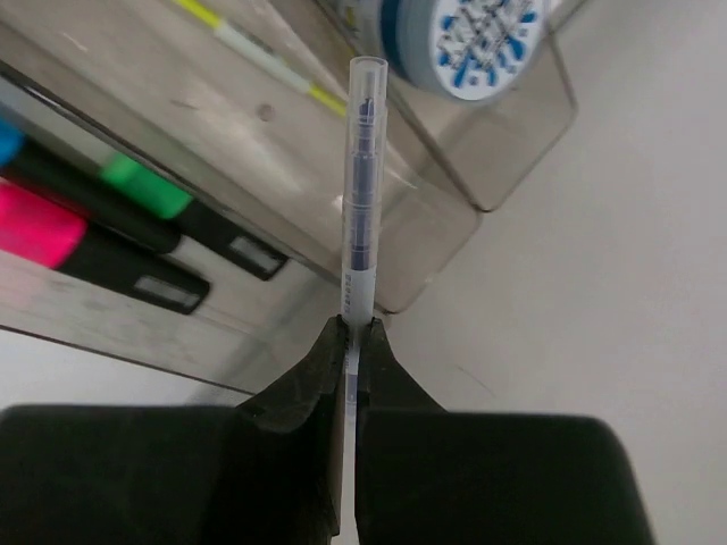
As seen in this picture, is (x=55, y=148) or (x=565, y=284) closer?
(x=55, y=148)

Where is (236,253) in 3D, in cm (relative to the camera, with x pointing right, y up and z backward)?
(-7.3, 0.8, -23.7)

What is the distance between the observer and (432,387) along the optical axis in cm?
26.9

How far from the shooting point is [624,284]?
239 mm

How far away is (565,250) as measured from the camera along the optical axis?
0.874 feet

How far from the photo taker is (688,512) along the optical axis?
18.4 cm

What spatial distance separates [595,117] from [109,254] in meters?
0.302

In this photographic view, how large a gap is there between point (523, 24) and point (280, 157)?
13.0cm

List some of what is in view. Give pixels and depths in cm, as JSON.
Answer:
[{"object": "highlighters", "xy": [125, 273], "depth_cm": 20.9}, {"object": "blue-white tape roll", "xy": [477, 40], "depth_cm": 17.4}, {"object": "held pen", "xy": [364, 170], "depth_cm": 10.9}, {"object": "yellow stick", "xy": [257, 57], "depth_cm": 20.2}]

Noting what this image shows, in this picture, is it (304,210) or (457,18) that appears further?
(304,210)

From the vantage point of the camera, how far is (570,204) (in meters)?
0.278

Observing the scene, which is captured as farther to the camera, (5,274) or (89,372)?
(89,372)

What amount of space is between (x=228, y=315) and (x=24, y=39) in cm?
16.4

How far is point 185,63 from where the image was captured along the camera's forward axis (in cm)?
18.9

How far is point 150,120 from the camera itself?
194 mm

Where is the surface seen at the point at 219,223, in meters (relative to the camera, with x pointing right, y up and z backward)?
(-0.076, 0.023, -0.220)

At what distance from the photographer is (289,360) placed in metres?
0.325

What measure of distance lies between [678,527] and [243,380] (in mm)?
257
